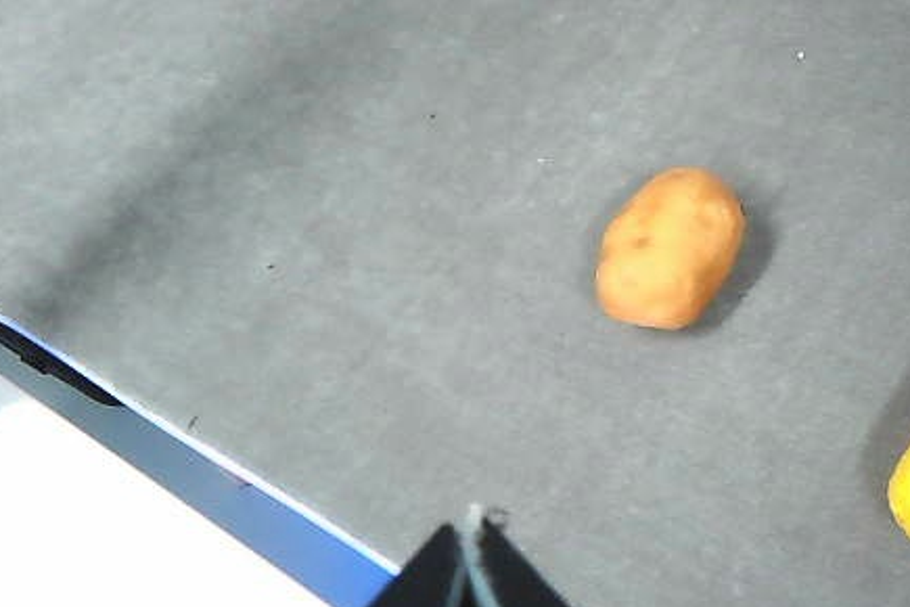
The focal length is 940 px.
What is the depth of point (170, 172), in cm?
65.1
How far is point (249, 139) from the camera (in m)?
0.646
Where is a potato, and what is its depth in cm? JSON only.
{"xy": [674, 239], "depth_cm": 44.5}
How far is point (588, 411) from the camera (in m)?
0.475
